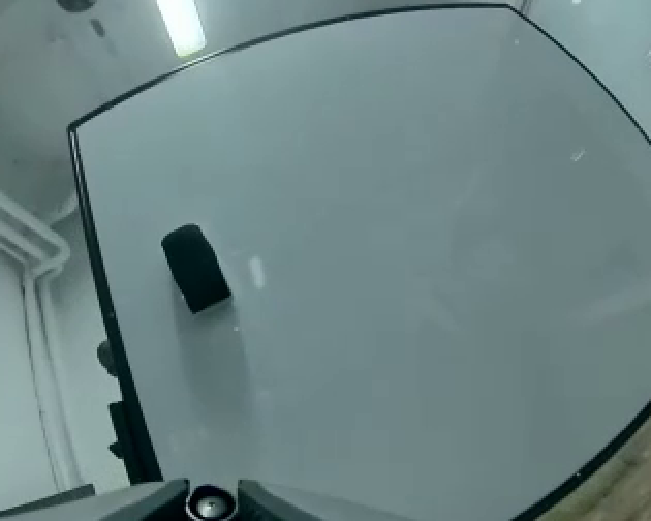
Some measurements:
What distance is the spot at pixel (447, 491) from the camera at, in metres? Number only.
0.299

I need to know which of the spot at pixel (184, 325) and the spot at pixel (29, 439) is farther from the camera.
spot at pixel (29, 439)

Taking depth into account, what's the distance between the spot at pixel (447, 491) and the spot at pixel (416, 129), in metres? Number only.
0.489

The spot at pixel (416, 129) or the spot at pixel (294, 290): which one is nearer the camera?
spot at pixel (294, 290)

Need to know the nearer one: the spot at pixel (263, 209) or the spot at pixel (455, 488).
spot at pixel (455, 488)

